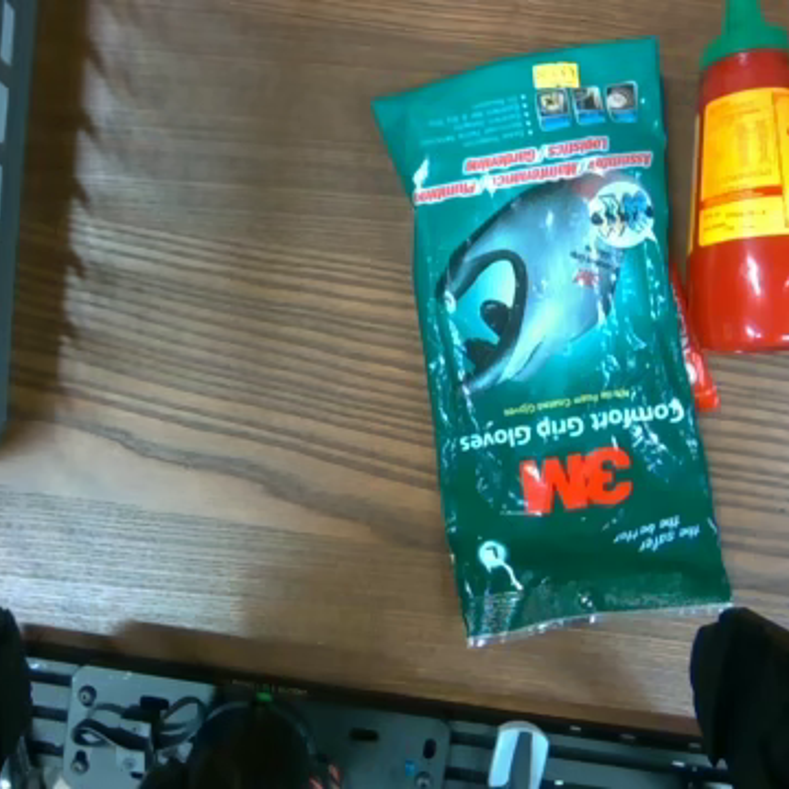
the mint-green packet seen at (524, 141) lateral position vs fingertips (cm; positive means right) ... 7
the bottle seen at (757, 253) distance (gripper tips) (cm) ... 30
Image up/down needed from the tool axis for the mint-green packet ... up
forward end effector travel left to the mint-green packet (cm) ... 29
